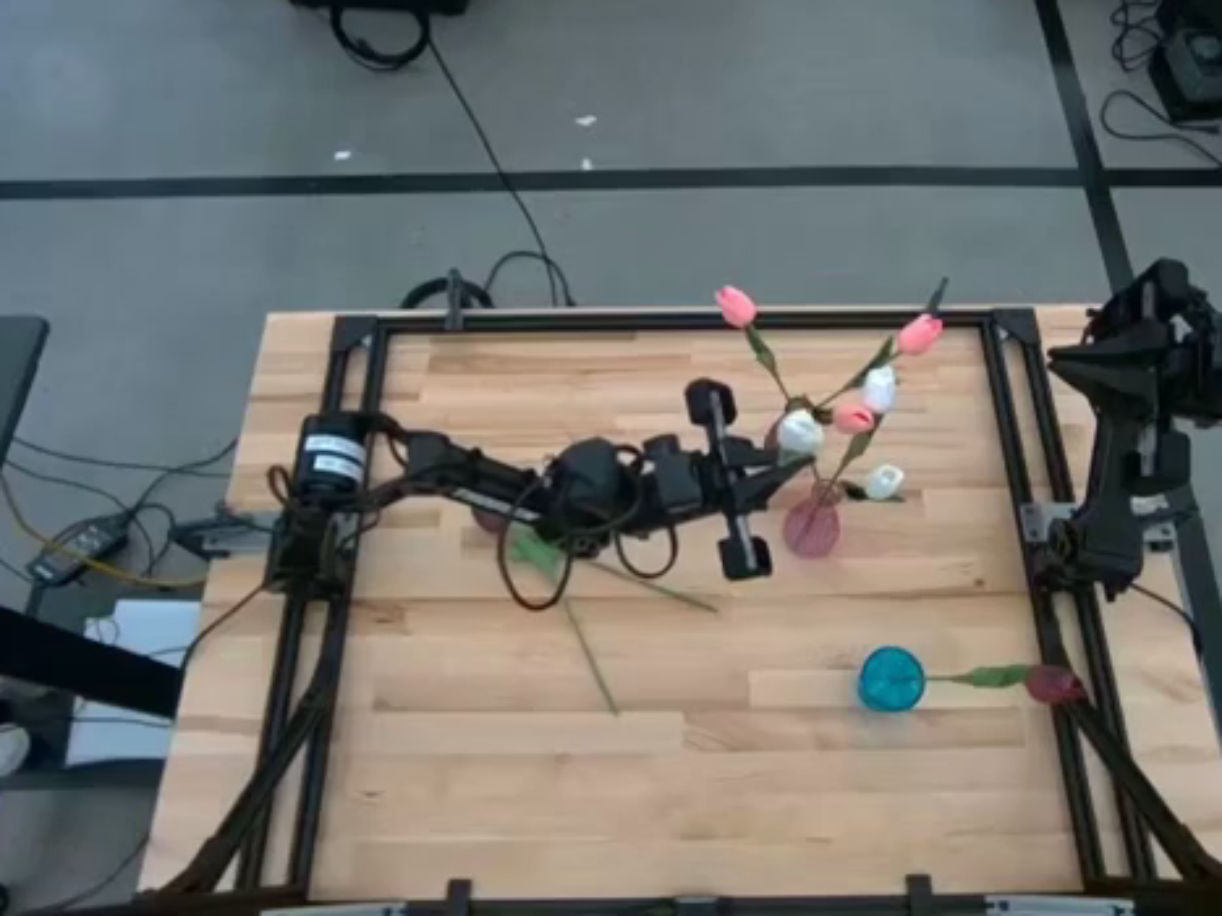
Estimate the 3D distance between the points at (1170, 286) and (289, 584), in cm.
90.5
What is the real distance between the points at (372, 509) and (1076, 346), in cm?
59.4
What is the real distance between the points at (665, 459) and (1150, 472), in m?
0.379
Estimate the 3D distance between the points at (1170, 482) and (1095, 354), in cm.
11.4
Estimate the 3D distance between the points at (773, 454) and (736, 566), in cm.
10.5
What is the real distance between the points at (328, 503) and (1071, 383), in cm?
61.3
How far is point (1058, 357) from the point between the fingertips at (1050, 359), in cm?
0.9
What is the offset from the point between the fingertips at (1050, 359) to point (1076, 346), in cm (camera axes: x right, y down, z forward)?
1.8, -1.0, -0.5
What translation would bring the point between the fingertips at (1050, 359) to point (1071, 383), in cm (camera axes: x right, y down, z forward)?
1.6, 1.9, -0.1
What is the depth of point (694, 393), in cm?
76.4
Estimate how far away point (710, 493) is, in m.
0.757
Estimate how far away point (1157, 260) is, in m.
0.659
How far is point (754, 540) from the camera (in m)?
0.786
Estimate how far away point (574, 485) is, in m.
0.736
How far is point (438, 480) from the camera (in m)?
0.711
